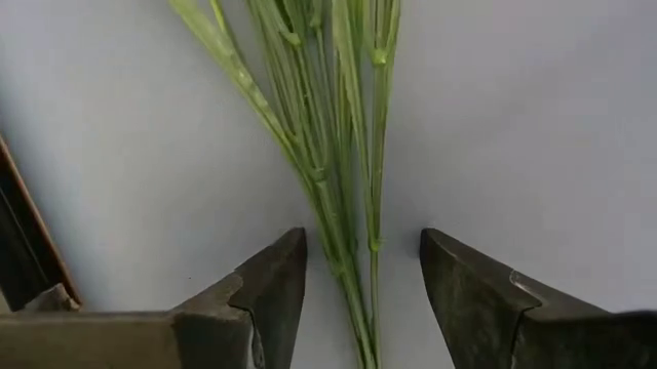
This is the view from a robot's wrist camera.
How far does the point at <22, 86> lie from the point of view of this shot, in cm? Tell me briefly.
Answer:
The point at <22, 86> sits 10.8cm from the camera.
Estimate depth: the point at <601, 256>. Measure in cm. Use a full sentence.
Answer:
The range from the camera to the point at <601, 256> is 11.2cm.
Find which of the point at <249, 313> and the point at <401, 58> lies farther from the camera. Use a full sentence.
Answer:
Comparing the point at <401, 58> and the point at <249, 313>, the more distant object is the point at <401, 58>.
